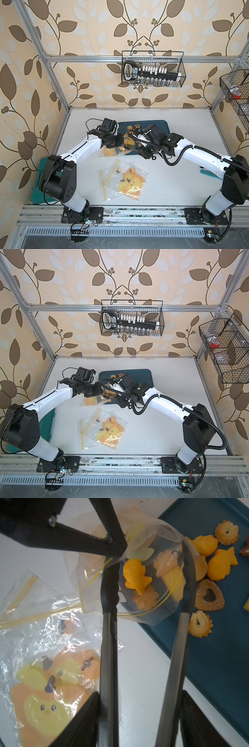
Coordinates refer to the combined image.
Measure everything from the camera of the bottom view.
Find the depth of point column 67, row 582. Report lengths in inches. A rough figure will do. 10
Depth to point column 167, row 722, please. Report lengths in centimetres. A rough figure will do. 8
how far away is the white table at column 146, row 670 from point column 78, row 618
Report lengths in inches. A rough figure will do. 6
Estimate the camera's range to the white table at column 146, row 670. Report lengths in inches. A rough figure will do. 9
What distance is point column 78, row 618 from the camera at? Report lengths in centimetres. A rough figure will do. 25
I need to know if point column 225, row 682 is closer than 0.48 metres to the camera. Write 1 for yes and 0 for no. 1
